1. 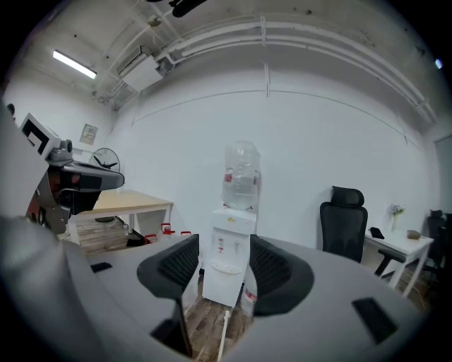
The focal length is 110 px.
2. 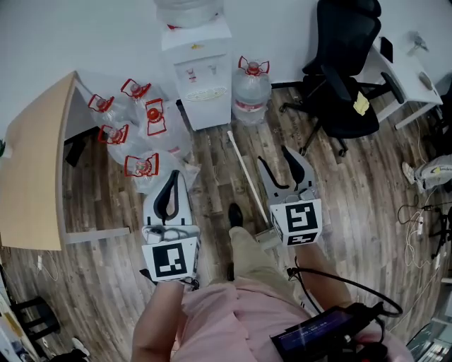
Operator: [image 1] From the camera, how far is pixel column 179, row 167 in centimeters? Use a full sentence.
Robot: From the lens, pixel column 179, row 167 is about 115.2 centimetres away.
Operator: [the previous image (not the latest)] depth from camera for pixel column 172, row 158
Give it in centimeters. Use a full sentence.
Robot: Pixel column 172, row 158 lies at roughly 119.7 centimetres from the camera.
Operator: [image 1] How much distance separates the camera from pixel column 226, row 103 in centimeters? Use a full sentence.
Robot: Pixel column 226, row 103 has a depth from the camera of 105.1 centimetres.
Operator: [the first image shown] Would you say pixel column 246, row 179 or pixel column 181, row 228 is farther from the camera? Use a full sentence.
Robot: When pixel column 246, row 179 and pixel column 181, row 228 are compared by camera distance, the farther is pixel column 181, row 228.
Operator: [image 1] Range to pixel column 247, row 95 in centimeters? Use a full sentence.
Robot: Seen from the camera, pixel column 247, row 95 lies at a depth of 98.5 centimetres.
